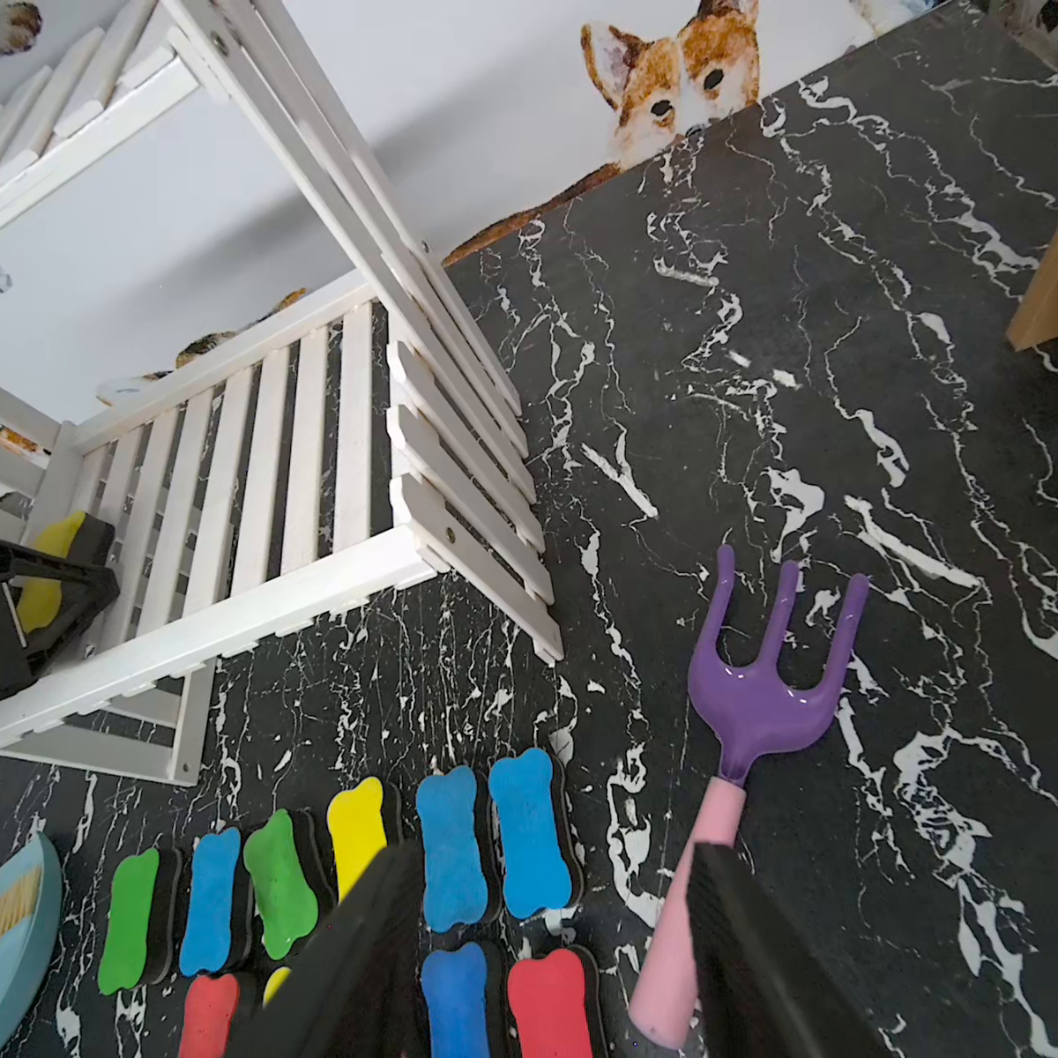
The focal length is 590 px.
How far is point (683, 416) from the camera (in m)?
0.396
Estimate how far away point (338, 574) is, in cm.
25.9
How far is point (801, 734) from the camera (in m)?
0.282
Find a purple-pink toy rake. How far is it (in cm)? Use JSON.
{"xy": [766, 718], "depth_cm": 28.9}
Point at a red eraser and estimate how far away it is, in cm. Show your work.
Pixel: (555, 986)
Opposite edges: (510, 1008), (595, 1001)
Size in pixels = √((595 − 510)² + (1008 − 1001)²) = 85 px
Physical size ≈ 4.0 cm
Depth = focal length × physical size / size in pixels = 590 × 4.0 / 85 = 27.8 cm
